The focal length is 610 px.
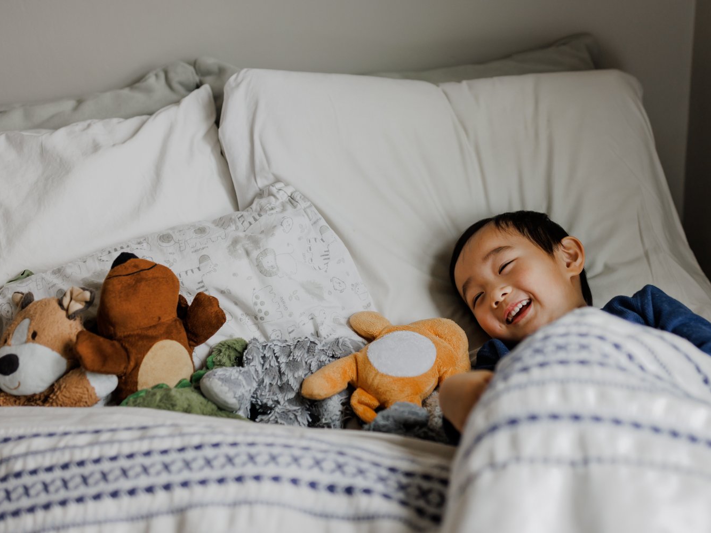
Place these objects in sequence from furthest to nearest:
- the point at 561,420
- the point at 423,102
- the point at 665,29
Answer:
the point at 665,29
the point at 423,102
the point at 561,420

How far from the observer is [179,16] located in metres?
1.42

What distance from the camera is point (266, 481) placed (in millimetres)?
603

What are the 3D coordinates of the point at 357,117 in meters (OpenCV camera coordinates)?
(0.00, -0.31, 1.28)

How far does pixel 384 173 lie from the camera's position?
49.5 inches

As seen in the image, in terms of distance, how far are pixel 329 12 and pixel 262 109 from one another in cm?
39

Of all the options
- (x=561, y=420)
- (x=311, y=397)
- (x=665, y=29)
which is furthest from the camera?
(x=665, y=29)

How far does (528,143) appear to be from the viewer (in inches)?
52.1

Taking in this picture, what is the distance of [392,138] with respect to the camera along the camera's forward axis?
1.28 m

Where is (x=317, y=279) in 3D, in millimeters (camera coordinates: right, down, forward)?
(-70, 24, 1115)

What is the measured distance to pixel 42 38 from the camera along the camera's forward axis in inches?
54.0

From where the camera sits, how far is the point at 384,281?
3.85 feet

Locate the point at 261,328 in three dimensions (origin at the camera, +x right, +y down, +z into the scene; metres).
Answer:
(-0.16, 0.11, 1.06)

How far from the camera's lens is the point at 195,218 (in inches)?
47.4

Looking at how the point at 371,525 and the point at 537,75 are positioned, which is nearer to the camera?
the point at 371,525

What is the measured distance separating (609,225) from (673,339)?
2.08 ft

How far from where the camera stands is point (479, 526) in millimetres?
474

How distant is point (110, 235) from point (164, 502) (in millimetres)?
657

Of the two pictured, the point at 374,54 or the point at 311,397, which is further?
the point at 374,54

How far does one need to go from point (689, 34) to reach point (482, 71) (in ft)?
1.86

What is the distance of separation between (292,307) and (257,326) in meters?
0.07

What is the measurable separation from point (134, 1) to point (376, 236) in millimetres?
785

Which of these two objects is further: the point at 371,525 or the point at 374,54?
the point at 374,54
